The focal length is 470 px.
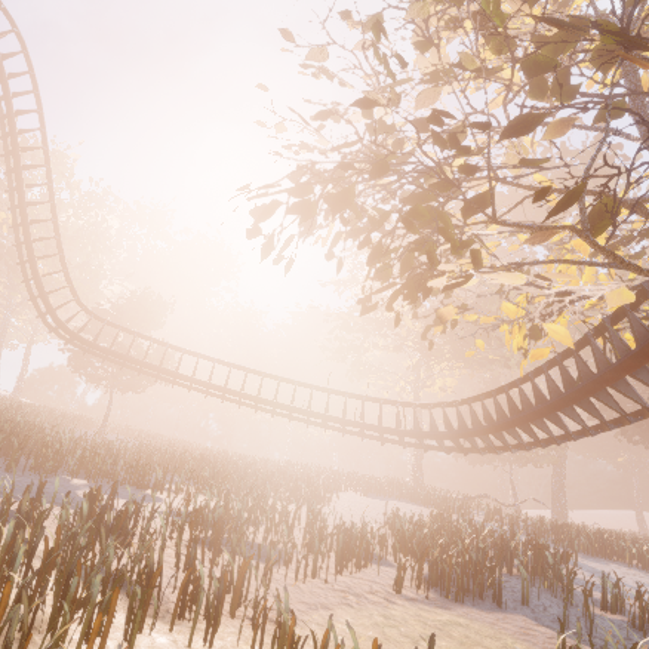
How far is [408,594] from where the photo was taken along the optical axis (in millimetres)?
12584

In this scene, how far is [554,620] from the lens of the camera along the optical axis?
538 inches

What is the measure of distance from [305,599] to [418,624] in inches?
93.5

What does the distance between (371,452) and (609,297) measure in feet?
211

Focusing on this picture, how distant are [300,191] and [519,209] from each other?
54980 millimetres

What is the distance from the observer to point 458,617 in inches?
466

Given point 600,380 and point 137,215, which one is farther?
point 137,215

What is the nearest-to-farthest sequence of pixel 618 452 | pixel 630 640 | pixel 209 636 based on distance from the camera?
pixel 209 636 < pixel 630 640 < pixel 618 452

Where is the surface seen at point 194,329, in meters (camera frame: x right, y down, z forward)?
(-18.13, 0.49, 63.91)

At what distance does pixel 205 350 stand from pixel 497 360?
131 ft

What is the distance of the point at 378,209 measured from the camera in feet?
31.0

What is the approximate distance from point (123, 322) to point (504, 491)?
5790cm

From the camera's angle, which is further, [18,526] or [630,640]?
[630,640]

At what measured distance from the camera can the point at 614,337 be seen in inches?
469

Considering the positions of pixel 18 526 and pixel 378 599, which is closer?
pixel 18 526

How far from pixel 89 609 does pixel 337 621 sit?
16.9ft

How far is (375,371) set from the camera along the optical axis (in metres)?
46.8

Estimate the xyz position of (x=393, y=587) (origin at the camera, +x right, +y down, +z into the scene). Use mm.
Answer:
(1582, 6400, 12605)

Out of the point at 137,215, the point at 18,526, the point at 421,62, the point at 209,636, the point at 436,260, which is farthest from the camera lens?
the point at 137,215

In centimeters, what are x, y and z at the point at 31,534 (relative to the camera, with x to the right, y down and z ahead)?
(-558, 395, 871)

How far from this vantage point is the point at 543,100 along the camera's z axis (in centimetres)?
877

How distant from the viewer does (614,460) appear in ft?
279

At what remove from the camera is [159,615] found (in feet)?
26.9
